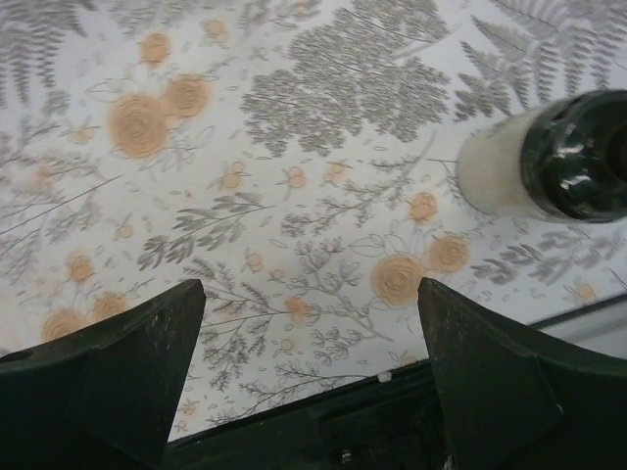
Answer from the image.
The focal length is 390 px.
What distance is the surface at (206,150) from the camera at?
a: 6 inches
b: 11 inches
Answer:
b
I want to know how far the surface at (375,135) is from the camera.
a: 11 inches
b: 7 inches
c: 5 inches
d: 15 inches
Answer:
a
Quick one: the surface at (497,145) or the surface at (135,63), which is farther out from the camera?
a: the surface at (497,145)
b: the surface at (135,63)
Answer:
b
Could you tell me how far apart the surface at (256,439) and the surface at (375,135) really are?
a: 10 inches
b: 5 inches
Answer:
a
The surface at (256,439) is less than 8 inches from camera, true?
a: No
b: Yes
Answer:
a
